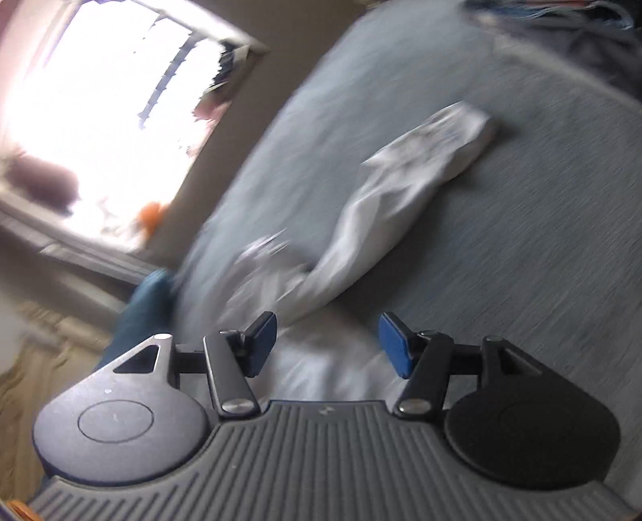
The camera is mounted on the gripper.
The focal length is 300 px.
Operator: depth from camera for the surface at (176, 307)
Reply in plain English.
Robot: The surface at (176, 307) has a depth from the camera of 97.1 cm.
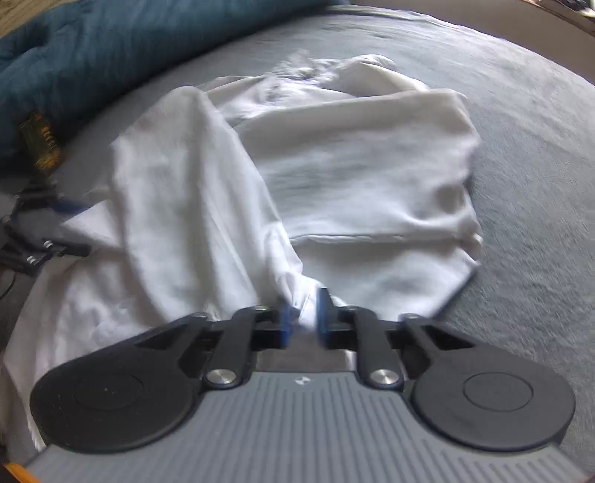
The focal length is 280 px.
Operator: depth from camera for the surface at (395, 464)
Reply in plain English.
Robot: The surface at (395, 464) has a depth from the camera of 3.3 cm.
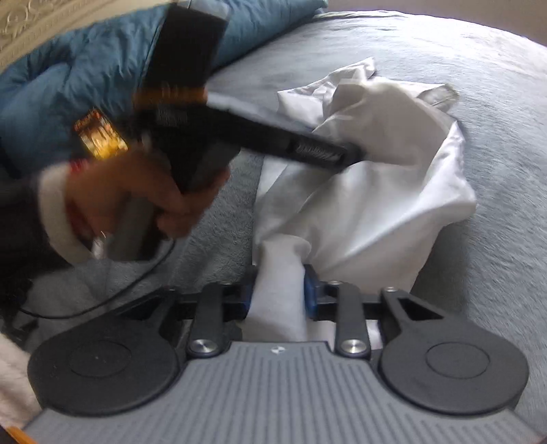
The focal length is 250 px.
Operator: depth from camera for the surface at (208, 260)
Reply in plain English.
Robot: The surface at (208, 260) has a depth from the camera of 26.7 cm.
